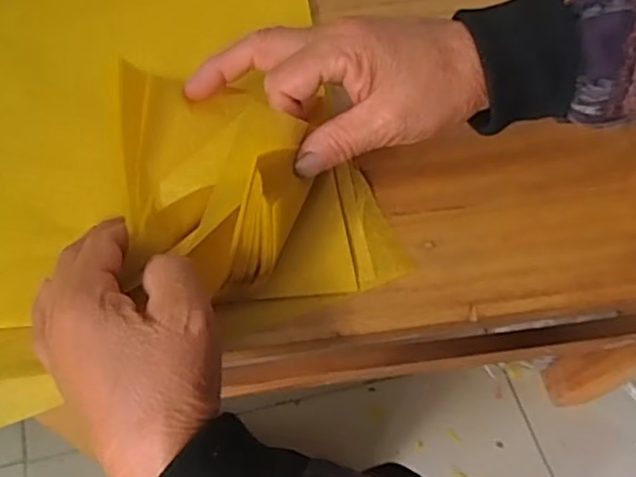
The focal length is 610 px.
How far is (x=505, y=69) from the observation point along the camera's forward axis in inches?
12.35

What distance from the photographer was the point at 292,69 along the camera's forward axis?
295 mm

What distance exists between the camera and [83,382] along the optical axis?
0.756ft

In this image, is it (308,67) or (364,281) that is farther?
(364,281)

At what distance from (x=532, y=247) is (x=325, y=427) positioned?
1.530ft

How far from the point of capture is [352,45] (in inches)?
11.41

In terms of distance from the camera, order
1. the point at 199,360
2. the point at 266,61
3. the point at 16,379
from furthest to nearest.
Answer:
the point at 266,61 → the point at 16,379 → the point at 199,360

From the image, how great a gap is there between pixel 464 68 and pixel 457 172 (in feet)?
0.28

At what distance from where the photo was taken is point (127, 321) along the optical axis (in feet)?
0.76

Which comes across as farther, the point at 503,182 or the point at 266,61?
the point at 503,182

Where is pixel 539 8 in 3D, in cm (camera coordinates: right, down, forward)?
(10.8, -11.5, 32.3)

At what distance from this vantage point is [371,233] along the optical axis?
341 mm

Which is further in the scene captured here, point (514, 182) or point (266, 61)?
point (514, 182)

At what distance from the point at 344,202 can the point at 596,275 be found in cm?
13.5

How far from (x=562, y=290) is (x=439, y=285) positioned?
6.2cm

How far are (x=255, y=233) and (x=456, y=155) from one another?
0.15 m

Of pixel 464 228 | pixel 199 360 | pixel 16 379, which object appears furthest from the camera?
pixel 464 228

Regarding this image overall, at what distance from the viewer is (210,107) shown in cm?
32.4

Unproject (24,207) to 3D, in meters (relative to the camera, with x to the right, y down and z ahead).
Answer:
(-0.161, -0.017, 0.313)

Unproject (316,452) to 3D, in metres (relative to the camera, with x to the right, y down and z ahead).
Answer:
(-0.005, 0.250, 0.720)

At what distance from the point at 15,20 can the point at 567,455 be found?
736mm

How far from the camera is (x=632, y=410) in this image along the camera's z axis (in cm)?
79.2

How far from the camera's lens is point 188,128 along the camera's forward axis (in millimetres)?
309
